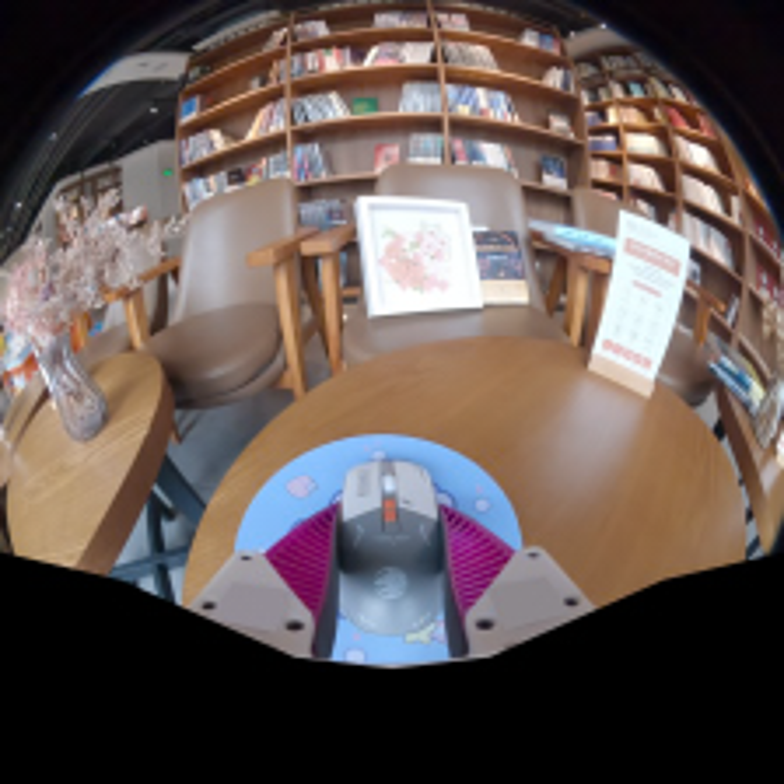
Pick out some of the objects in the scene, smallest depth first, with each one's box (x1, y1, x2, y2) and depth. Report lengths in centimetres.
- small wooden table: [182, 336, 746, 606]; 20.0 cm
- blue round mouse pad: [234, 434, 522, 665]; 23.6 cm
- white framed picture: [357, 196, 483, 318]; 68.2 cm
- brown leather chair: [126, 178, 315, 410]; 71.3 cm
- dark book: [472, 231, 528, 304]; 74.2 cm
- brown leather chair: [340, 164, 564, 364]; 74.7 cm
- dark book: [542, 154, 567, 189]; 129.3 cm
- dark book: [228, 168, 245, 186]; 141.5 cm

